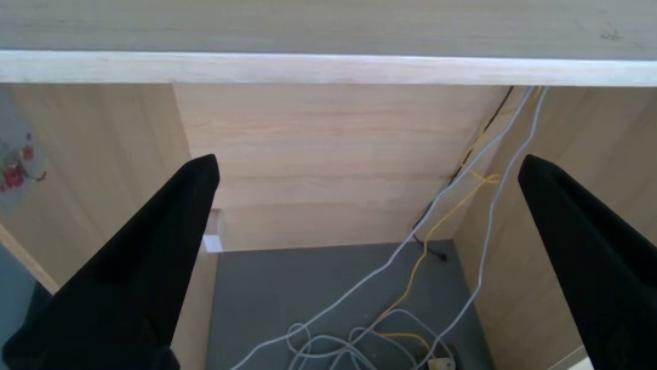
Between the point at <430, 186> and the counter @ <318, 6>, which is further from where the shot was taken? The point at <430, 186>, I'd say.
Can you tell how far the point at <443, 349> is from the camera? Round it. It's about 107 centimetres away.
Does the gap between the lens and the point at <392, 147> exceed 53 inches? No
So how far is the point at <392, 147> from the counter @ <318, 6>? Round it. Around 75 centimetres.
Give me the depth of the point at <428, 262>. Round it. The camera is 122 centimetres from the point at <428, 262>.
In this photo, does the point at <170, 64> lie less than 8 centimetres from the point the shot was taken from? No
